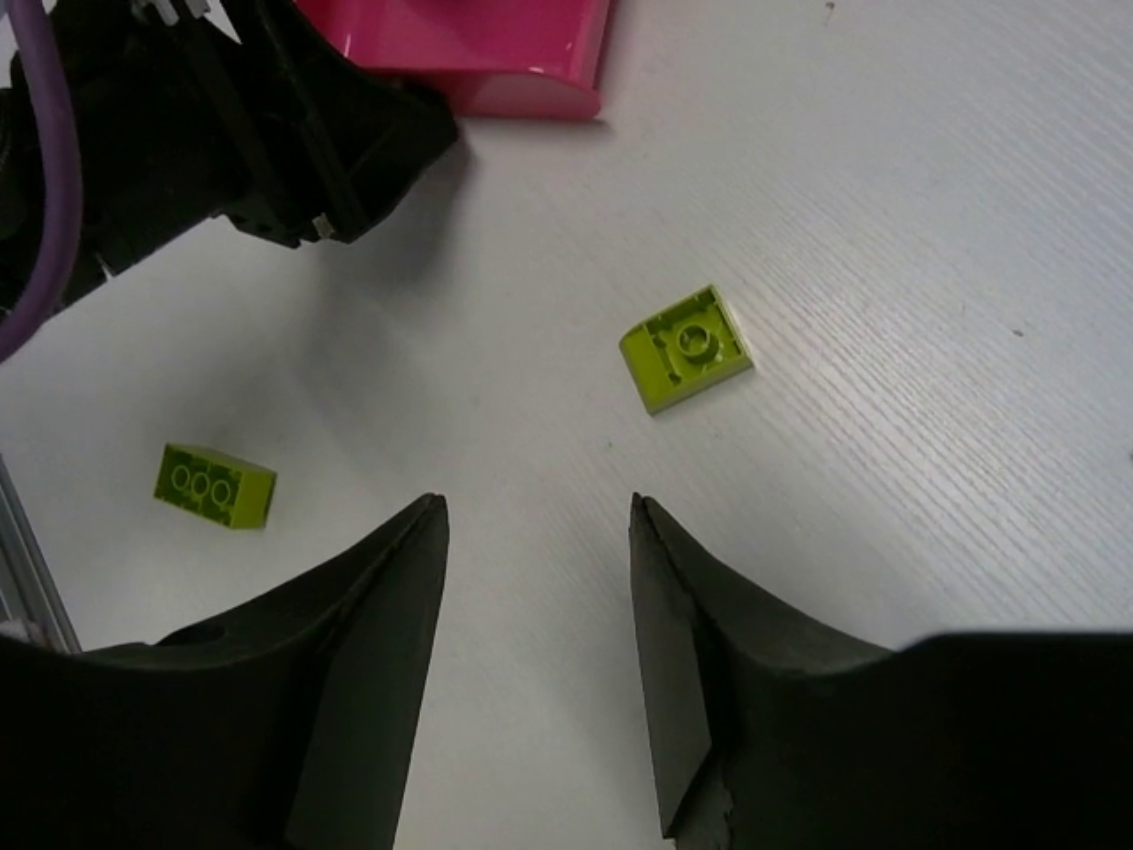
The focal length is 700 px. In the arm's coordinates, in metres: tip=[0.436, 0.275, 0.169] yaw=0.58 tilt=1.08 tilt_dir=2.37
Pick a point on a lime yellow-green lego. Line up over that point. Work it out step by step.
Lime yellow-green lego: pixel (685, 346)
Spot straight below the gripper: (689, 527)
Gap right in the picture ≈ 0.004 m
Gap up in the picture ≈ 0.072 m
Picture right, in the arm's axes = (cos(yaw), sin(yaw)) = (cos(0.58), sin(0.58)) = (0.836, 0.548)
Picture up, in the arm's axes = (-sin(yaw), cos(yaw)) = (-0.548, 0.836)
Move = gap right · picture right + gap up · picture up = 0.004 · (0.836, 0.548) + 0.072 · (-0.548, 0.836) = (-0.036, 0.062) m
New position = tip + move = (0.436, 0.275) + (-0.036, 0.062) = (0.400, 0.337) m
Length of the move = √((-0.036)² + 0.062²) = 0.072 m
Lined up before moving (within 0.02 m)? 0.072 ≥ 0.02, so no
